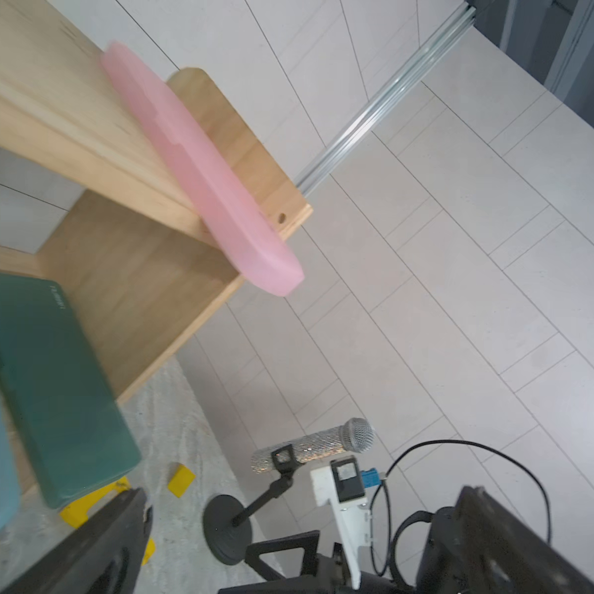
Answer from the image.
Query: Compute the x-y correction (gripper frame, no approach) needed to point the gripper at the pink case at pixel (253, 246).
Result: left by 3 centimetres; up by 4 centimetres
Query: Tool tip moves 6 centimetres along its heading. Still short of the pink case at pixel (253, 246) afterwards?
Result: yes
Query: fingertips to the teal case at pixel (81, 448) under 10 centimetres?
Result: no
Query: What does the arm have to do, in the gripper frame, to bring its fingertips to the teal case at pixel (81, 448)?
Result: left by 17 centimetres; down by 12 centimetres; forward by 12 centimetres
